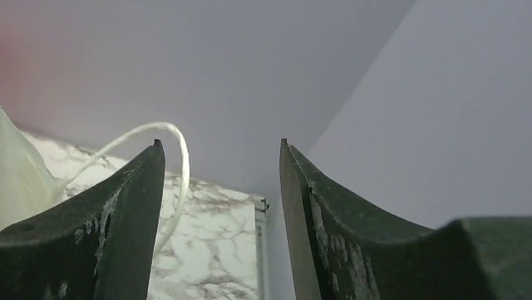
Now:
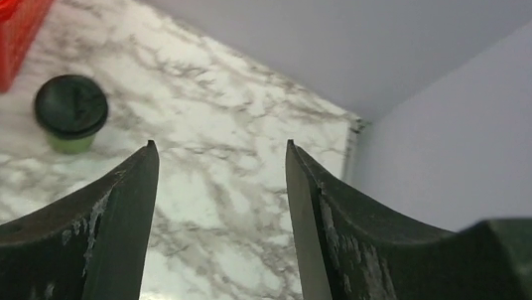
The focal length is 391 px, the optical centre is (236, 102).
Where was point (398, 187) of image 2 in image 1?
hidden
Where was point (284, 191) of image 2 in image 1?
[207, 280]
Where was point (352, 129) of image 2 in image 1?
[259, 209]
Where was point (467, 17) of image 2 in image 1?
[312, 97]
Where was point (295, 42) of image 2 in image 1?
[189, 144]
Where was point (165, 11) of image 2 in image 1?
[66, 141]
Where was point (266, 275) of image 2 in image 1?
out of view
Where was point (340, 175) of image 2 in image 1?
[256, 253]
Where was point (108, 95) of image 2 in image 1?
hidden
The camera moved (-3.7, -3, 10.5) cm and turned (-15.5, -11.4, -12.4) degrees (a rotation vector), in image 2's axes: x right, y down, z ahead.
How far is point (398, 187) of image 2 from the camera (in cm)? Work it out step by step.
In image 1: hidden, so can't triangulate
Estimated depth ≈ 65.4 cm
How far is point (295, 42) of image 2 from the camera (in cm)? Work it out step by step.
In image 1: (189, 144)
Lens distortion: small
Without the rotation = (189, 144) rotated by (15.5, 11.4, 12.4) degrees = (270, 35)
Parallax in x = 270 − 295 = -25 px
Pixels from centre = 270 − 236 = 34 px
Depth = (focal length × move right − pixels from centre × move ahead) ÷ parallax = (391 × (-3.7) − 34 × 10.5) ÷ (-25) = (-1446.7 − 357) ÷ (-25) = -1803.7 ÷ (-25) = 72.1 cm
